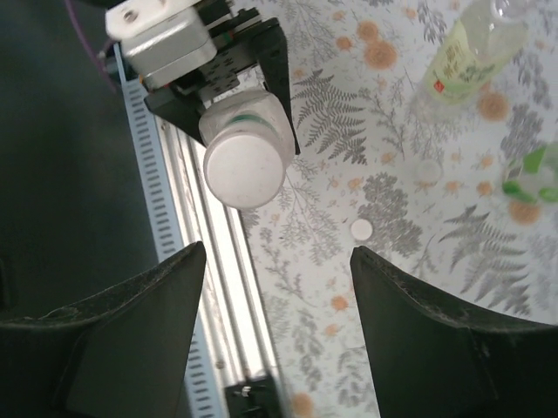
Suppose someone at the camera is told the bottle at (486, 35) is rightward of the small round white plastic cap at (242, 165). Were they told the truth?
(a) no
(b) yes
(b) yes

A curtain drawn across the picture starting from the left side would cover which first, the bottle at (486, 35) or the small round white plastic cap at (242, 165)?
(a) the small round white plastic cap
(b) the bottle
(a) the small round white plastic cap

